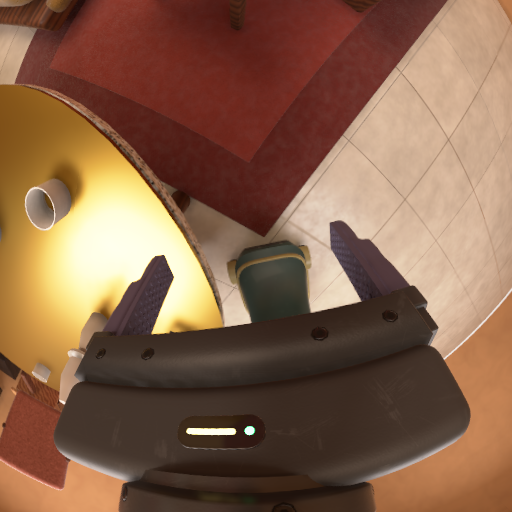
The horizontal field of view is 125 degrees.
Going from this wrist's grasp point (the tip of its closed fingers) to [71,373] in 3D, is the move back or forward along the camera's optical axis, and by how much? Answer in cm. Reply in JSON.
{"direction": "forward", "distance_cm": 19.7}

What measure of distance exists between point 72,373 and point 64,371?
0.023 meters

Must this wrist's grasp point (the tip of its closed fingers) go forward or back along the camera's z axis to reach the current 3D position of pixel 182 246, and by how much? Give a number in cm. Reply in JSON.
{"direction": "forward", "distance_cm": 28.0}

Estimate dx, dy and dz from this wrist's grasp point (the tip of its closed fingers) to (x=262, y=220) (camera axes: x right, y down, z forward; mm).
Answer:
(41, -185, 1081)

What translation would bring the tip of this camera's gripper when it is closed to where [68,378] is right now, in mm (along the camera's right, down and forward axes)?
(-395, 265, 185)

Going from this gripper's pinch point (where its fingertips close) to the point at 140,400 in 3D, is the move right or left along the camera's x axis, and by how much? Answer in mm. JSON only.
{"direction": "left", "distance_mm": 23}

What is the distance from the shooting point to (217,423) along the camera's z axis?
40 mm

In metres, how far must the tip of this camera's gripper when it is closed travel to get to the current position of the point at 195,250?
0.338

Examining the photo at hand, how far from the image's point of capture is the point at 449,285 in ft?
5.709

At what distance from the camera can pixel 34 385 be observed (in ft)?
3.873

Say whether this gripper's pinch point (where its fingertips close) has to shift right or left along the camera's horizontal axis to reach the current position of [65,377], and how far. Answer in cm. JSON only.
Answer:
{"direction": "left", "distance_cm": 40.3}

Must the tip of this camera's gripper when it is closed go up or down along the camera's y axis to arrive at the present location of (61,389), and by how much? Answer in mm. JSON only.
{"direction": "down", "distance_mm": 287}

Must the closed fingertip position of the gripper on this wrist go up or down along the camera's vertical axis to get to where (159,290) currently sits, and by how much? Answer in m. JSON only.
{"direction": "down", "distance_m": 0.025}

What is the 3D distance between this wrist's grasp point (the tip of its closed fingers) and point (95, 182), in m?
0.369

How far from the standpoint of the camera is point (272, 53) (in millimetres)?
771

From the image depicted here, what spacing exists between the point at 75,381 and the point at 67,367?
3.9 cm

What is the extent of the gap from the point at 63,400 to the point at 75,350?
125 millimetres

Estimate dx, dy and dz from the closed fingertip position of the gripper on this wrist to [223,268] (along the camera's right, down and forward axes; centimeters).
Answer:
(-19.0, 7.9, 124.9)

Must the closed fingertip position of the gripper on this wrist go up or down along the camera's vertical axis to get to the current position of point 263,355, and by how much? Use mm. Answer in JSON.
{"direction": "down", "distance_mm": 28}

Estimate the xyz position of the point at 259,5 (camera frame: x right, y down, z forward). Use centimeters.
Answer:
(1.6, -113.2, 62.0)
